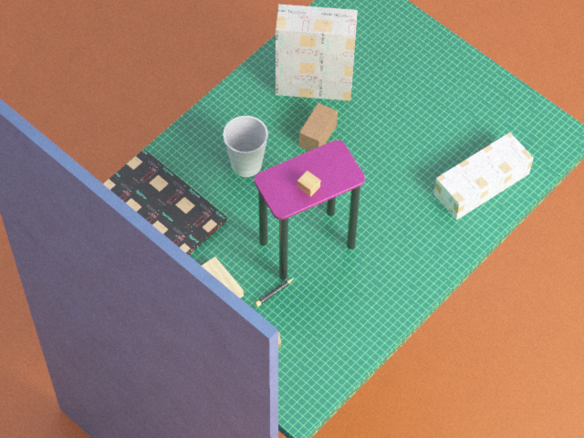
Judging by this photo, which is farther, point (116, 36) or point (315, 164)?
point (116, 36)

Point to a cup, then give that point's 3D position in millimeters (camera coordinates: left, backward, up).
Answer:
(245, 144), at (94, -3165, 151)

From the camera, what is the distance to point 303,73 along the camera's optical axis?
3.183 metres

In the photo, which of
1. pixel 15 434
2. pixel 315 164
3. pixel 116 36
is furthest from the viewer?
pixel 116 36

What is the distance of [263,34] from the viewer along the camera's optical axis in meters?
4.285

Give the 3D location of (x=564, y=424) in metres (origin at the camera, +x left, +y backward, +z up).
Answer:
(-0.650, -3.711, -0.491)

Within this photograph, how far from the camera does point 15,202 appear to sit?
2795 mm

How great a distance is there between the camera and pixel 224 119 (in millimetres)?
3227

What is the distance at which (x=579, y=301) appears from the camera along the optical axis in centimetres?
387.8

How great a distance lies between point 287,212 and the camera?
111.39 inches

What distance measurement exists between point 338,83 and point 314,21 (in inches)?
6.98

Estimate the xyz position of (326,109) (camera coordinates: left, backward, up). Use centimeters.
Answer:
(-7.0, -317.8, 22.3)

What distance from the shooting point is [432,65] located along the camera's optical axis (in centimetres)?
330.1

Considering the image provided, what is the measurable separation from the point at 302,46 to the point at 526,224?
3.668 ft

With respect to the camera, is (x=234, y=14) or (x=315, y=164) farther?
(x=234, y=14)

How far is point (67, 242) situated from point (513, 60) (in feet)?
6.149

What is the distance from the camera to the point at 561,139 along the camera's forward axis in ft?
10.531

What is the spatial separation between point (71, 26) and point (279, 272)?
153.6 cm
